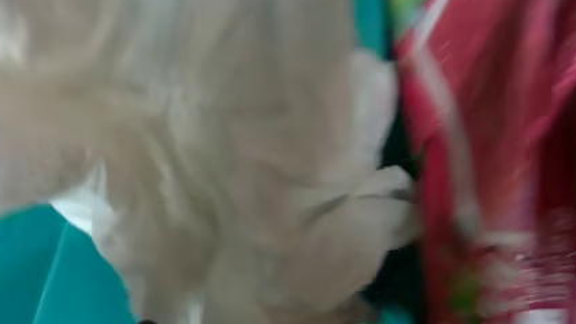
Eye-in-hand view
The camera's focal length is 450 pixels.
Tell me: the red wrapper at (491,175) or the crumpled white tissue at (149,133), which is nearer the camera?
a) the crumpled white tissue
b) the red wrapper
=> b
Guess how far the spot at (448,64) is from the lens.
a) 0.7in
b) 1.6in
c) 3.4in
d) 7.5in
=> c
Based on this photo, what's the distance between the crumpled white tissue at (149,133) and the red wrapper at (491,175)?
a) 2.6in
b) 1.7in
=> a
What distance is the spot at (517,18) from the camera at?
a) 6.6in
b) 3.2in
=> b
